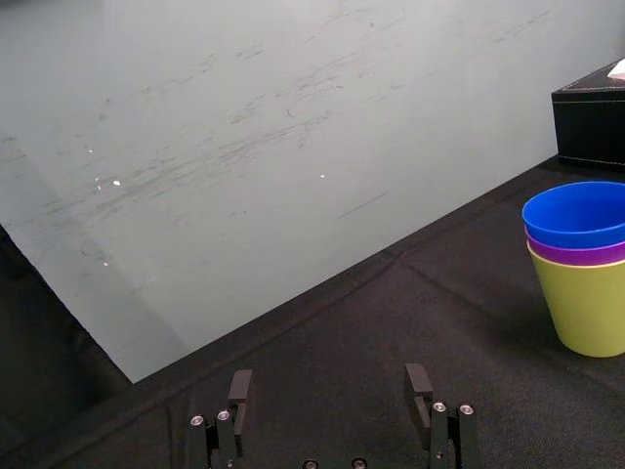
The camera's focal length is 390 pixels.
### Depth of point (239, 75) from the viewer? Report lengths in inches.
24.2 in

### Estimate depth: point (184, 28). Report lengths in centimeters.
57.3 cm

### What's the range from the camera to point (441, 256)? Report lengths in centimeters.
46.9 cm

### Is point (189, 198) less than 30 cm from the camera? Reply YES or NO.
NO

